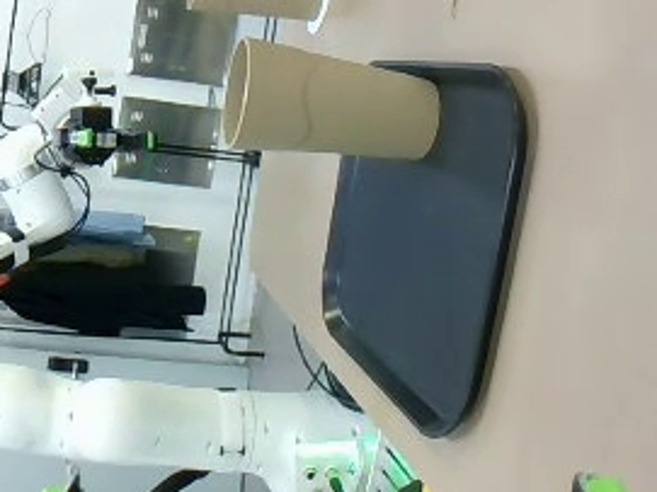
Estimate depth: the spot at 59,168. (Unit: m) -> 1.311
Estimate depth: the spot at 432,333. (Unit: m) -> 0.646
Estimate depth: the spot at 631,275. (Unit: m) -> 0.436
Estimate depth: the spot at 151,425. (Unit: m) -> 1.038
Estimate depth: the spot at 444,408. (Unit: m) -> 0.613
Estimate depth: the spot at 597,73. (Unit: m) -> 0.479
